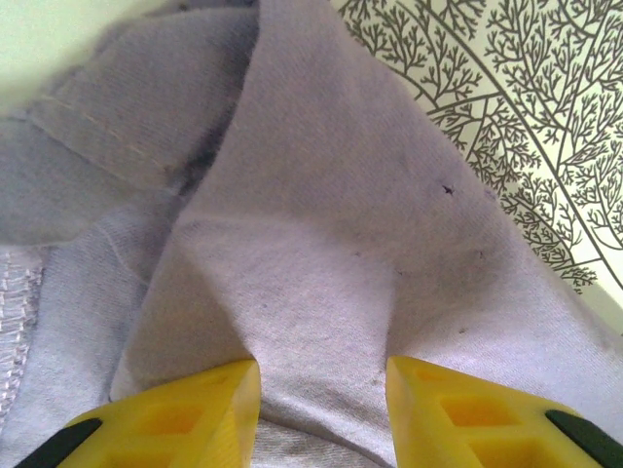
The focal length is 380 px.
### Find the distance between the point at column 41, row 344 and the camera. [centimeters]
7.8

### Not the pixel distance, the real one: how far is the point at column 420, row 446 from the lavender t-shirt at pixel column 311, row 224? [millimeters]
44

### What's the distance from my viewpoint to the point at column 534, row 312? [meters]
0.095

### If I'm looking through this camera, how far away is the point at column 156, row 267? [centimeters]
7.6

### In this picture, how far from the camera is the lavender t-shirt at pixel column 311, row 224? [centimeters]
7.4

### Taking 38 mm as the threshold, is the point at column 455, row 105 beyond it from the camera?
yes

